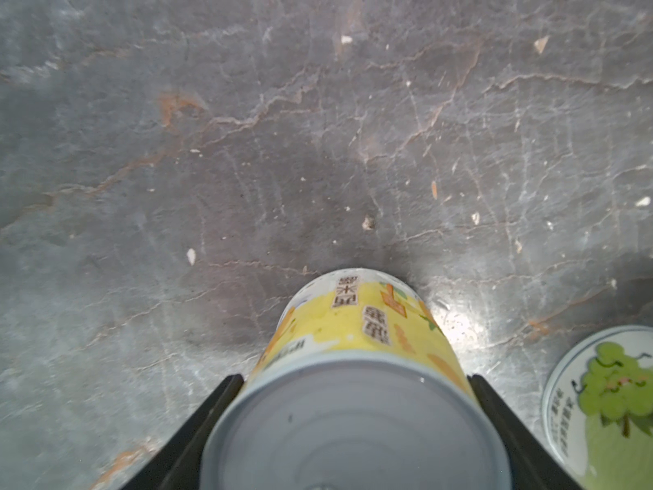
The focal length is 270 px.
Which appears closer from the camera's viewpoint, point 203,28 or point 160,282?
point 203,28

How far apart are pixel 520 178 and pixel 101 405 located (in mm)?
218

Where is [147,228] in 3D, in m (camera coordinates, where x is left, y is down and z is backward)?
(0.078, -0.007, -0.129)

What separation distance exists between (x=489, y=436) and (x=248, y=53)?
0.141m

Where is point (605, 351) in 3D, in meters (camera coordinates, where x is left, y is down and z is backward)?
(-0.118, 0.042, -0.105)

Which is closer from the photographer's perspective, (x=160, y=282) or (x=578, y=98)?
(x=578, y=98)

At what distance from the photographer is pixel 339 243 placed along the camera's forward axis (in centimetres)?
12.0

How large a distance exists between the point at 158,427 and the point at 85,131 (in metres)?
0.132

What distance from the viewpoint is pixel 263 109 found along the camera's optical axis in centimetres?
11.4

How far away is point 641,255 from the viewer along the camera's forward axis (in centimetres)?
10.6

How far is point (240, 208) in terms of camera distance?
0.123m

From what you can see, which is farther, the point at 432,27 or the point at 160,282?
the point at 160,282

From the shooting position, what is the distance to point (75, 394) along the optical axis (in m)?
0.148

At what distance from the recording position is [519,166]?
0.347 ft

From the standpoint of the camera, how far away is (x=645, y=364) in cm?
9.3

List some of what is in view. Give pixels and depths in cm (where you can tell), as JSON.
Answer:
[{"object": "upright yellow can", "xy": [360, 327]}, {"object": "floor", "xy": [254, 148], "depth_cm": 11.7}]

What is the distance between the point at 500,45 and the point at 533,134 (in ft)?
0.116

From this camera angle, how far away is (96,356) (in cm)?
14.3
